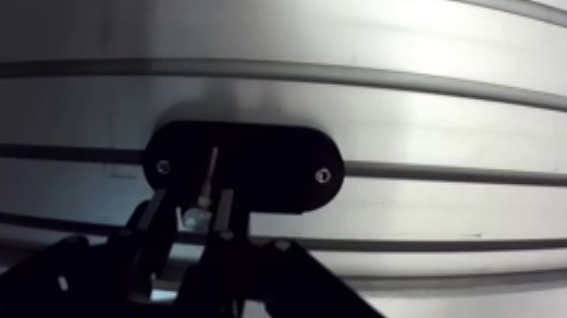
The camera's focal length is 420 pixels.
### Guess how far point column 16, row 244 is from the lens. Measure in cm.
~24.2 centimeters

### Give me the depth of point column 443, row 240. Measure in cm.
~24.3 centimeters

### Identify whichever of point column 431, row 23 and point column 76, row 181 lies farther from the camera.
point column 76, row 181

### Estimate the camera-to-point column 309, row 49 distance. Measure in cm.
~19.6 centimeters

